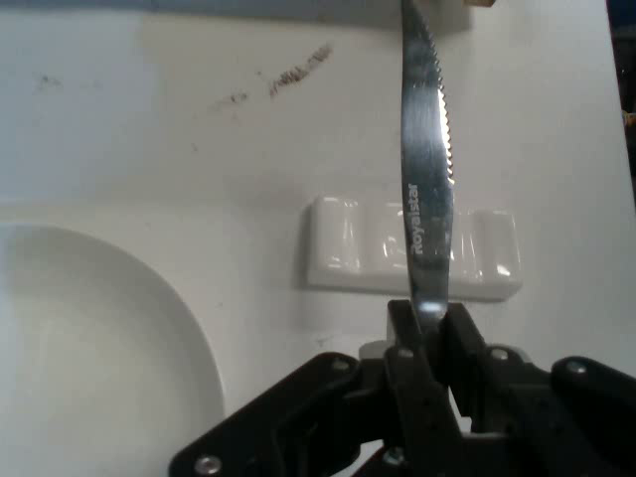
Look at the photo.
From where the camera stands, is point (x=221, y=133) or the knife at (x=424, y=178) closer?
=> knife at (x=424, y=178)
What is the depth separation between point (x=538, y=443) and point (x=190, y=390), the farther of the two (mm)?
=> 163
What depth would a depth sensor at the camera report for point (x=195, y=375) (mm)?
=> 261
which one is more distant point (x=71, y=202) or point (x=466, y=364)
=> point (x=71, y=202)
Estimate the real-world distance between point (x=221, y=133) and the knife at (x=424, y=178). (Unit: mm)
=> 169
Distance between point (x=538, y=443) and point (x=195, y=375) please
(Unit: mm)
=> 187
